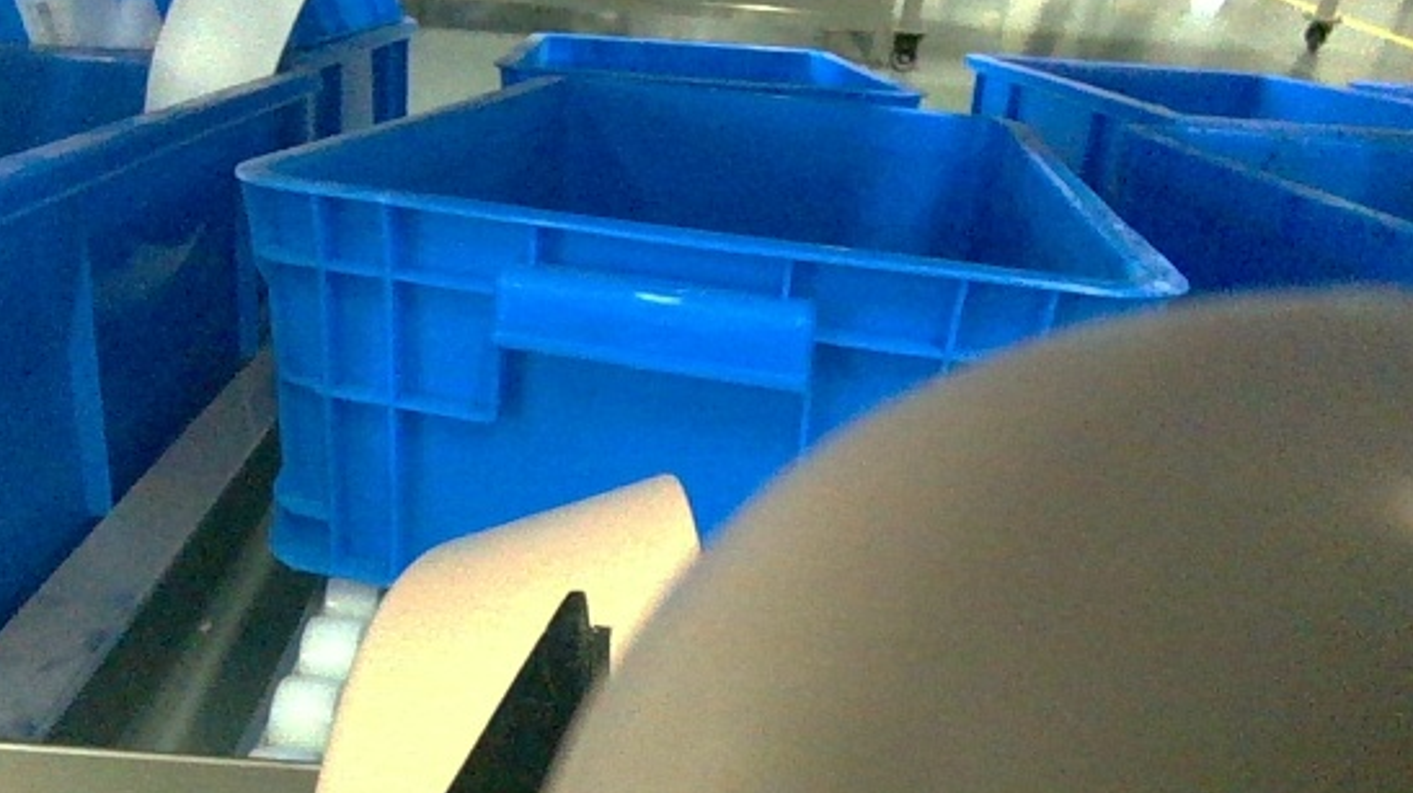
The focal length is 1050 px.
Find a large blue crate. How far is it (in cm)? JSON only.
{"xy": [564, 290], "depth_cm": 32.9}
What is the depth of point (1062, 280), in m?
0.31
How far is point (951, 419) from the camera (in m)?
0.07
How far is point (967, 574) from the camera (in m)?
0.06
